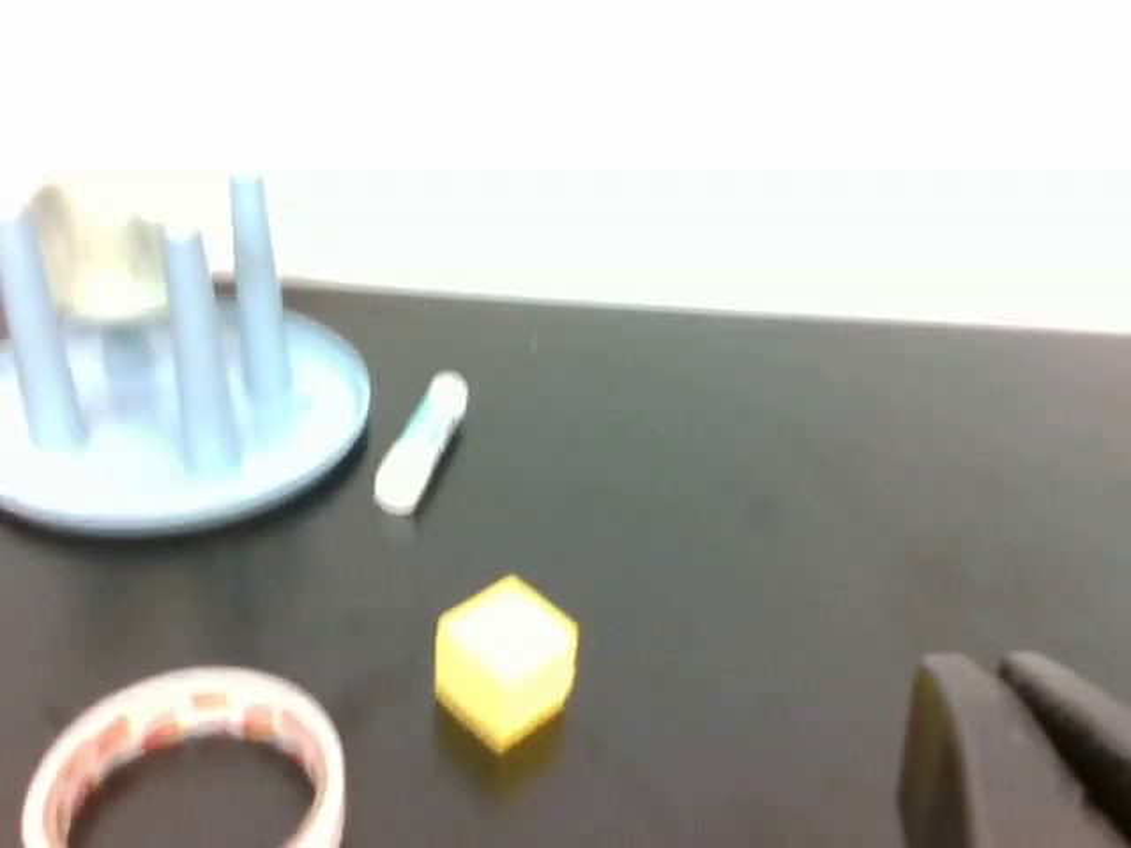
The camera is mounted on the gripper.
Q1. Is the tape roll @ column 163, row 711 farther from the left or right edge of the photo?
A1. right

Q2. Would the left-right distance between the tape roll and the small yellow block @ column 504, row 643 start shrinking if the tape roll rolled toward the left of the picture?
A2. no

